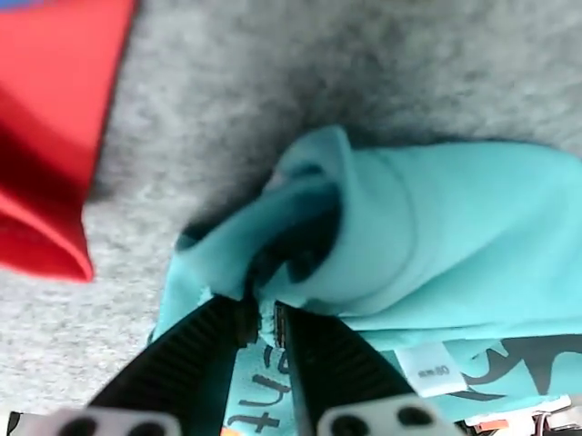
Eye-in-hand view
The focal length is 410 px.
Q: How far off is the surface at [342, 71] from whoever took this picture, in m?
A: 0.065 metres.
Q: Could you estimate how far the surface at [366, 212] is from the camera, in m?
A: 0.078 metres.
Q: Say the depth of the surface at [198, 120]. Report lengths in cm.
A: 7.1 centimetres.
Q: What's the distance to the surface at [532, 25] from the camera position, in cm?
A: 6.1 centimetres.
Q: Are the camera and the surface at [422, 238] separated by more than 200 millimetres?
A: No.
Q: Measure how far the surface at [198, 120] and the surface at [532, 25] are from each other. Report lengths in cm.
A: 5.4 centimetres.
